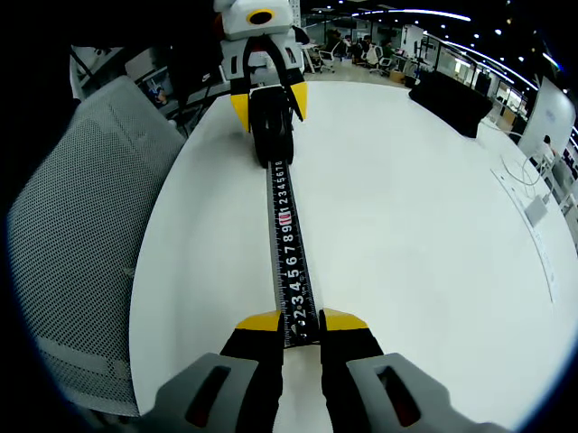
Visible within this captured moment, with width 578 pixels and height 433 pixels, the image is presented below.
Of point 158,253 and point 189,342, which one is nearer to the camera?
point 189,342

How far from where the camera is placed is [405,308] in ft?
0.394

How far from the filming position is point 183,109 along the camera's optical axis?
82.1cm

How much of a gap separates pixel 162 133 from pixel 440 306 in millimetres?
444

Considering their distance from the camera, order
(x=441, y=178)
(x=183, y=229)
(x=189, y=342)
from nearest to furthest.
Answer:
(x=189, y=342) < (x=183, y=229) < (x=441, y=178)

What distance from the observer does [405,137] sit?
0.256 m

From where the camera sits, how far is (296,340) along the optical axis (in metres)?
0.110

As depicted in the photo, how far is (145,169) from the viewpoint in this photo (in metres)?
0.220

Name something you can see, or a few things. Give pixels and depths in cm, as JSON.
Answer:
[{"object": "blade", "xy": [289, 238], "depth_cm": 15.6}]

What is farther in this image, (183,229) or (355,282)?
(183,229)

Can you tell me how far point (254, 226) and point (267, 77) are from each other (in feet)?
3.286

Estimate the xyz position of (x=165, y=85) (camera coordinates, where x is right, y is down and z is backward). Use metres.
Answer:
(-0.799, -0.837, -0.739)

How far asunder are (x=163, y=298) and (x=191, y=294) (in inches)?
1.32

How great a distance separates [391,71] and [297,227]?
487.3 cm

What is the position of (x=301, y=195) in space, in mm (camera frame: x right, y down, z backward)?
(5, -27, -191)

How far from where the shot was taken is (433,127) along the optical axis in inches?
11.42

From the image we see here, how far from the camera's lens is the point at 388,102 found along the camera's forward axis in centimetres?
36.0

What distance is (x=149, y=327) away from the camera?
4.58 inches
